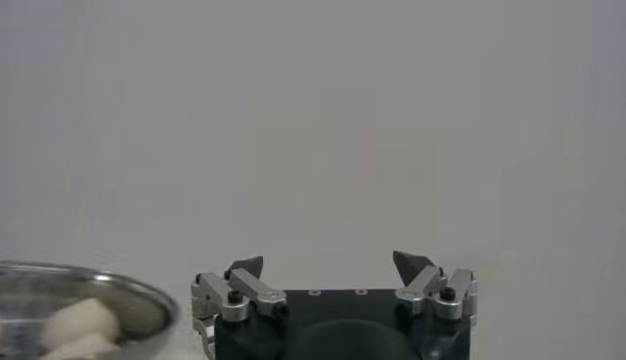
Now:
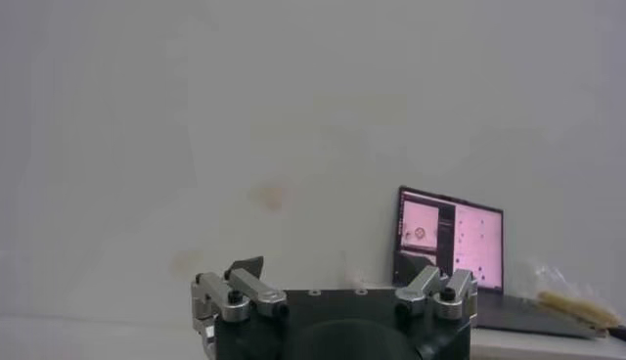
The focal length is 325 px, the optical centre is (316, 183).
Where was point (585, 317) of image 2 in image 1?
out of view
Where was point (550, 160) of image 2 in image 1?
out of view
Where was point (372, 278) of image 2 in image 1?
out of view
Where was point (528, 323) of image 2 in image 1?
out of view
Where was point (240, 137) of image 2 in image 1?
[407, 197]
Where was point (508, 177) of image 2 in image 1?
out of view
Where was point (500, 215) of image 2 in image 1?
out of view
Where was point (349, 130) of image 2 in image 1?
[549, 180]
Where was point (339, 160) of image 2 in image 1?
[539, 221]
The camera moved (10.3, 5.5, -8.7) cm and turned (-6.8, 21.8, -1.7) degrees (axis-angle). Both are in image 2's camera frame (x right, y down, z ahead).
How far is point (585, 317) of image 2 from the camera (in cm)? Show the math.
In image 1: out of view, so can't triangulate
Estimated depth ≈ 89.8 cm
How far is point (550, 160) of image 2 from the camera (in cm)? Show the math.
In image 1: out of view, so can't triangulate
Estimated depth ≈ 101.2 cm
